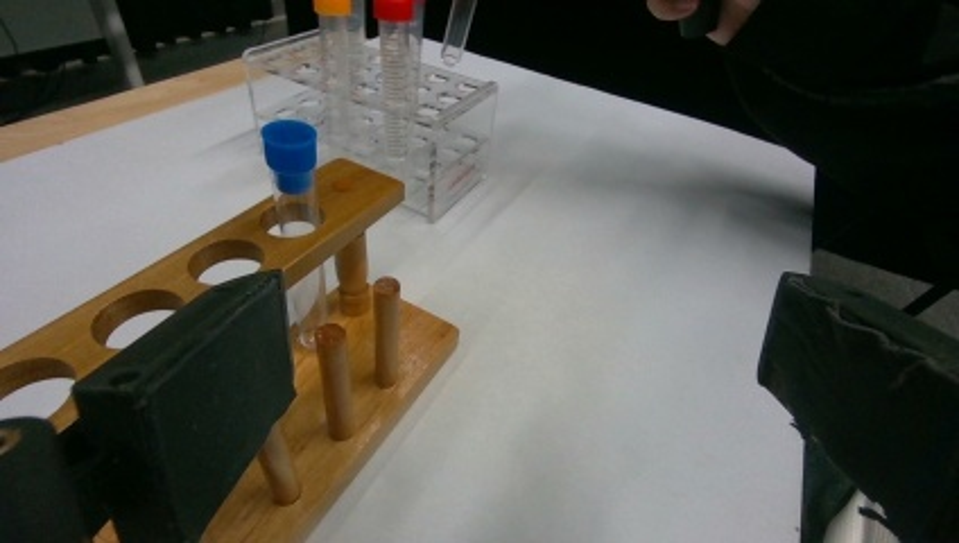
[request] Depth reading at the blue cap? (Unit: meters) Round it.
[reply] roughly 0.16m
[request] Compute the real length of the blue cap. (Unit: meters) Round it.
[reply] roughly 0.02m
[request] I'm wondering whether the blue cap is less wide than 0.03m. Answer yes or no.
[reply] yes
